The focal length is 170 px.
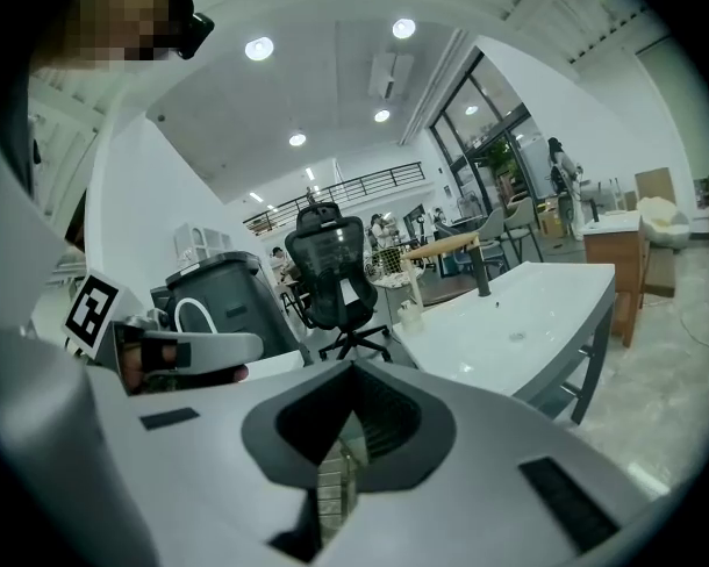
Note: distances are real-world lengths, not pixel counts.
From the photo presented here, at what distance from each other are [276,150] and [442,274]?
569.4cm

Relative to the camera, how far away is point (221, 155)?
12.087 feet

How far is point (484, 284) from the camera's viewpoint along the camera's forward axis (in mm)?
535

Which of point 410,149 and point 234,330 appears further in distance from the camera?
point 410,149

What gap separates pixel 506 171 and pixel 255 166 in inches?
280.29

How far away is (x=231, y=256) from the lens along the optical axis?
2.795 ft

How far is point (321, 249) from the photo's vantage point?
104.7cm

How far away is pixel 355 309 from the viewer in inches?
44.28

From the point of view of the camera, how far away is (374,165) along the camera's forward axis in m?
5.330

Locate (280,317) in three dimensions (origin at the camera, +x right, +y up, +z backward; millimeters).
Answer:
(-519, -245, -1178)

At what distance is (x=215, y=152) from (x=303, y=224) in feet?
18.528

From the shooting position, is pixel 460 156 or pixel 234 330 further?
pixel 460 156

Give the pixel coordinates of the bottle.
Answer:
[413,313]

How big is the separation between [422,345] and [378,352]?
3.245 feet

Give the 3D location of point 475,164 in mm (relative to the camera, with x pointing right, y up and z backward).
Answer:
(3406, 3292, -3704)

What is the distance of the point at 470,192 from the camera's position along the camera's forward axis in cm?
422.0

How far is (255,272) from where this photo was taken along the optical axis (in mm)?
998

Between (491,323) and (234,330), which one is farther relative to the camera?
(234,330)
